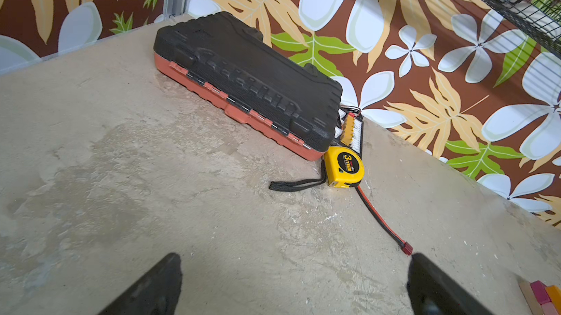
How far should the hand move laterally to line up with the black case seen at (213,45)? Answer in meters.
That's 0.111 m to the left.
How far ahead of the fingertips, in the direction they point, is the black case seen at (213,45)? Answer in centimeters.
28.2 cm along the approach axis.
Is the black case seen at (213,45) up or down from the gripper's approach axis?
You'd move up.
